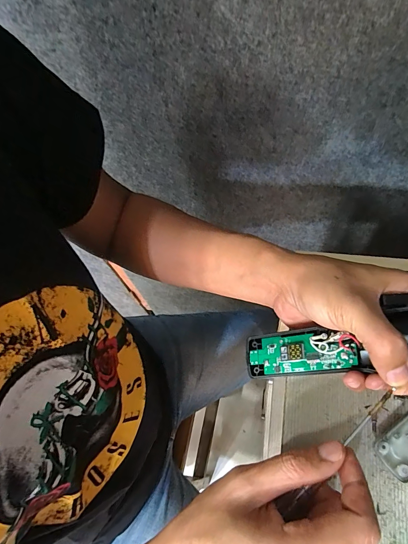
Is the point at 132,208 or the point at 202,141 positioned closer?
the point at 132,208

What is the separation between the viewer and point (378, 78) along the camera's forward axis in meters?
0.386

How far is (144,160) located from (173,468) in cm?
50.5

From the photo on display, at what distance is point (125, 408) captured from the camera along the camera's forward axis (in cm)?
36.0

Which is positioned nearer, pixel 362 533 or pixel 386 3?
pixel 362 533

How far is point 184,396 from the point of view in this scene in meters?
0.557

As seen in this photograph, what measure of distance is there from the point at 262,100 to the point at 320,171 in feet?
0.440

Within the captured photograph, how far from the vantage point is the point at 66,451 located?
0.292m

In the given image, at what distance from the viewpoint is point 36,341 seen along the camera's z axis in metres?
0.255

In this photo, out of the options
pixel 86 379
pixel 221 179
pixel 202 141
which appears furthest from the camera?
pixel 221 179

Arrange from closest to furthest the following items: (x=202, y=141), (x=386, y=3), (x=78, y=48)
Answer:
(x=386, y=3)
(x=78, y=48)
(x=202, y=141)

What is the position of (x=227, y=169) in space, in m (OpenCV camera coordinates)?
(0.042, -0.145, 0.542)

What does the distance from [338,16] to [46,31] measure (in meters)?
0.298

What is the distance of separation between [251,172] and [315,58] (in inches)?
6.97

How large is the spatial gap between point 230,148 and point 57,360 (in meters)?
0.372

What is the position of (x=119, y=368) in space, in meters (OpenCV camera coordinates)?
(-0.089, 0.111, 0.353)

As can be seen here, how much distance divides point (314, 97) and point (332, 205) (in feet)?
0.625

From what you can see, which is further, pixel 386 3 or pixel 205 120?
pixel 205 120

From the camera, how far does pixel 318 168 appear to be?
50.1 cm

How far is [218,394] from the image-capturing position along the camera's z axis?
23.52 inches

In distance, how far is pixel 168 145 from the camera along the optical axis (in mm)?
518

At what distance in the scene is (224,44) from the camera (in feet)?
1.303

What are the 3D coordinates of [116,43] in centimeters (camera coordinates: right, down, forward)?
(-8.4, -22.8, 41.7)
